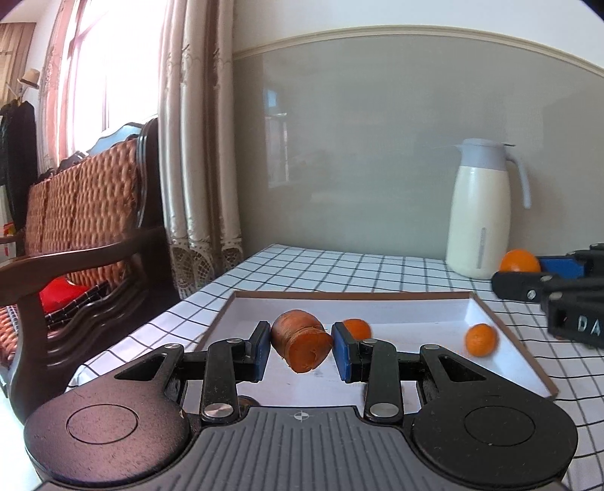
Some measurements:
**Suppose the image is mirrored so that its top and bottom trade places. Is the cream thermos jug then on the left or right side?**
Right.

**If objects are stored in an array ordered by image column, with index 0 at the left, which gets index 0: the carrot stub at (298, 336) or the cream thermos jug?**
The carrot stub.

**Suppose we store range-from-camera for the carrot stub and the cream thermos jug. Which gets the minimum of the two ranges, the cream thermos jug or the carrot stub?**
The carrot stub.

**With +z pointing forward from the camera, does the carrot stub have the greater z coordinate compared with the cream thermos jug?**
No.

